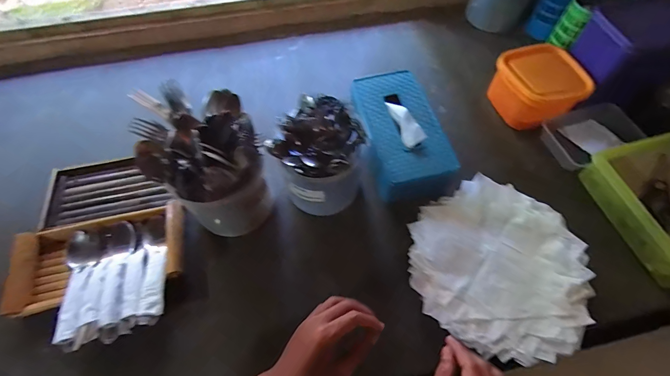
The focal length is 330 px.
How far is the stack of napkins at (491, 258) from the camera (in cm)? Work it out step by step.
Opposite edges: (485, 175), (485, 358)
Physical span ≈ 27.1 cm
Span in the image = 358 − 175 = 183 px
Depth = focal length × physical span ÷ span in the image = 330 × 27.1 ÷ 183 = 48.9 cm
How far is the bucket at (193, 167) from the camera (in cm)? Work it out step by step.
Opposite edges: (221, 89), (220, 236)
Physical span ≈ 22.9 cm
Span in the image = √((221 − 220)² + (236 − 89)²) = 147 px
Depth = focal length × physical span ÷ span in the image = 330 × 22.9 ÷ 147 = 51.4 cm
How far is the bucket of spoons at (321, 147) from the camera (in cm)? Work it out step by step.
Opposite edges: (318, 94), (318, 216)
Physical span ≈ 19.2 cm
Span in the image = 216 − 94 = 122 px
Depth = focal length × physical span ÷ span in the image = 330 × 19.2 ÷ 122 = 51.9 cm
